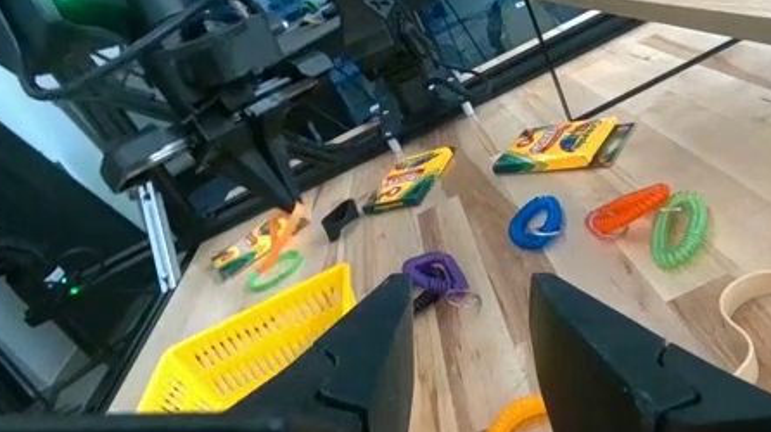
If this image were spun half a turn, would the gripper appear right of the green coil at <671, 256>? yes
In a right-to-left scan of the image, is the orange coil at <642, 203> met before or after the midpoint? before
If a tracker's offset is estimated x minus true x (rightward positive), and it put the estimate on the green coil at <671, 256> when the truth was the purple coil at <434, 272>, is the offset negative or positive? positive
